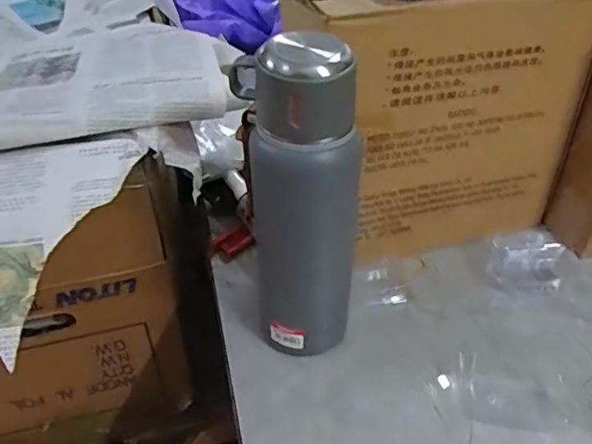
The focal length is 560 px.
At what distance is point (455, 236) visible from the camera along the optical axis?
0.621 meters

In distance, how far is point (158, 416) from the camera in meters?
0.793

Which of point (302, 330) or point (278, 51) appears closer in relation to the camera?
point (278, 51)

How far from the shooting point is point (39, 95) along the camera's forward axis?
57.3cm

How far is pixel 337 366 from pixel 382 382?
0.044 metres

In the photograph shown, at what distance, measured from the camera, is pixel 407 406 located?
471mm

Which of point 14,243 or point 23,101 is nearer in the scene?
point 14,243

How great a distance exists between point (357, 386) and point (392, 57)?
28.7 cm

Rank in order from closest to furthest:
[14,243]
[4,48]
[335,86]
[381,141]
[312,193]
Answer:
[335,86]
[312,193]
[14,243]
[381,141]
[4,48]

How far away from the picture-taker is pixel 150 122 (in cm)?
54.0

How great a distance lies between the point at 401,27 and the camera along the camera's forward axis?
1.499 feet

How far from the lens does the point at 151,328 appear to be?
68.6 centimetres

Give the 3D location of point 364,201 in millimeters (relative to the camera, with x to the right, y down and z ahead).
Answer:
(70, -20, 562)

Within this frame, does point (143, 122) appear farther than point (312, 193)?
Yes

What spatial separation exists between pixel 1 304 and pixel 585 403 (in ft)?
1.601

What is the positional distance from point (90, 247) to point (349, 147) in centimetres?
32.7

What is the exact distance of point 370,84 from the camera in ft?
1.573

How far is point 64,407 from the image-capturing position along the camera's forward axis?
0.737m

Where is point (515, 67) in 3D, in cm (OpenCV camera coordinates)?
(20.7, -14.5, 51.6)

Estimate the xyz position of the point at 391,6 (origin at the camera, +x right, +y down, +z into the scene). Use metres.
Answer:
(0.078, -0.174, 0.451)

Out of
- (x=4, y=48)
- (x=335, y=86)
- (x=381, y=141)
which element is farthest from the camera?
(x=4, y=48)

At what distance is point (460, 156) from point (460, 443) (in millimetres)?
277

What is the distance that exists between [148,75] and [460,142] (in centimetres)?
32.1
